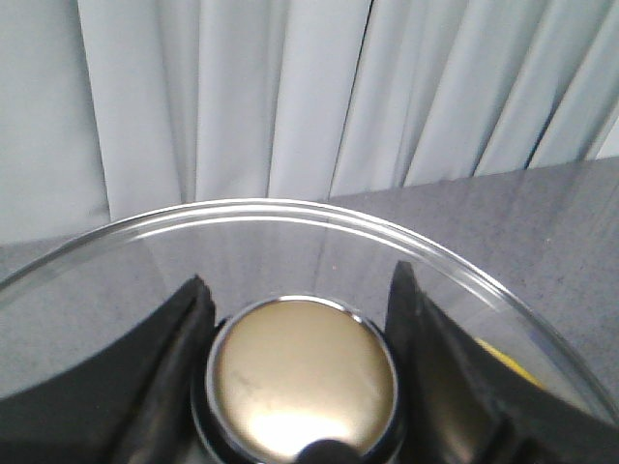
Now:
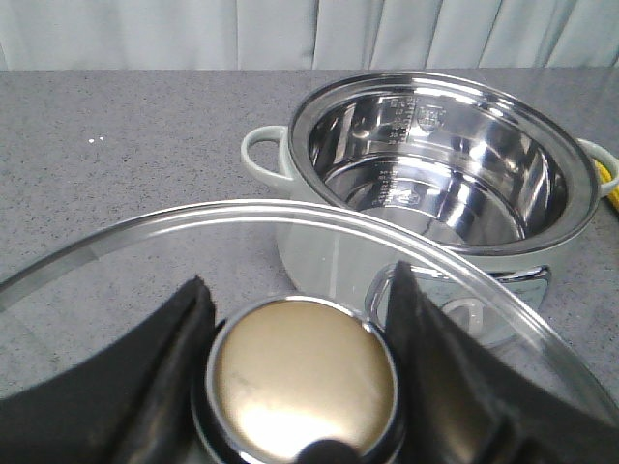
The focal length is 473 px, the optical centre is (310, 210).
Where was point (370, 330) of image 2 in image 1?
moved
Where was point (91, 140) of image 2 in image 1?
out of view
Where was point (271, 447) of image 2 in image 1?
moved
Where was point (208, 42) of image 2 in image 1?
out of view
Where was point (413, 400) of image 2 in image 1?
on the gripper
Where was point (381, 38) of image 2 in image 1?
[202, 181]
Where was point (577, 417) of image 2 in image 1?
on the gripper
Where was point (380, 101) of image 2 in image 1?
hidden
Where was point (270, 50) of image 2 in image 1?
[38, 214]
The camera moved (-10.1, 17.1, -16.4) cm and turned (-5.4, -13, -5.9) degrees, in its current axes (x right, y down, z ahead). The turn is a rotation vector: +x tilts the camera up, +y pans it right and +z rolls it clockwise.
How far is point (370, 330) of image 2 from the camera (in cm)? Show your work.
Same point in image 1: it moved, so can't triangulate
Depth ≈ 10.5 cm
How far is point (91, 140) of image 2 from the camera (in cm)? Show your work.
Same point in image 1: out of view, so can't triangulate
Depth ≈ 56.5 cm
